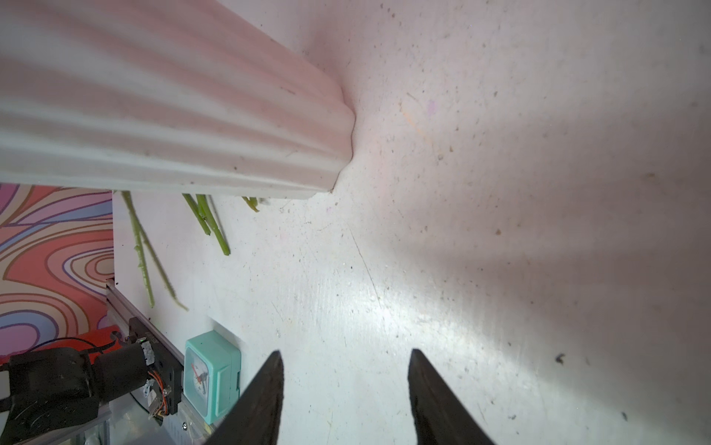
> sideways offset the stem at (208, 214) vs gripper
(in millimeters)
For the fingers to line up with the stem at (208, 214), the hand should shift 140 mm left.
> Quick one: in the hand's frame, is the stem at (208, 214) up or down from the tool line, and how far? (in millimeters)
The gripper's vertical error to the stem at (208, 214), expressed in its own frame, is 27 mm down.
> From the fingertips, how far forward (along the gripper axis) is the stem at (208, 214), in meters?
Ignoring sideways offset, the stem at (208, 214) is ahead of the fingertips along the approach axis by 0.184 m.
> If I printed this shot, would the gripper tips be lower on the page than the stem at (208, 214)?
Yes.
